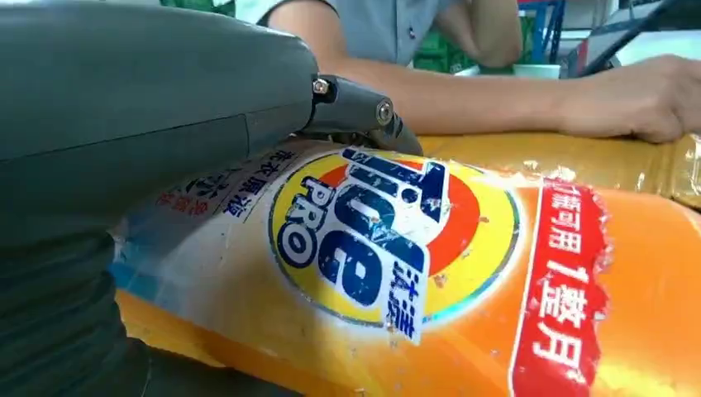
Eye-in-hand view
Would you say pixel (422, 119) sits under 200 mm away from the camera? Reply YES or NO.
NO.
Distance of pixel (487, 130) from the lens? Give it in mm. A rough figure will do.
331
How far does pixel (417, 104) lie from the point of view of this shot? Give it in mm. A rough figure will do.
330
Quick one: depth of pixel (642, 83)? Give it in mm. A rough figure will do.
281
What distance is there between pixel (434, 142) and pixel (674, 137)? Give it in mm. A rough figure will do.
184
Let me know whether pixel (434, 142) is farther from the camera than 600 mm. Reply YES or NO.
NO.
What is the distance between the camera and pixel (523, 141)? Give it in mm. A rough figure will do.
314
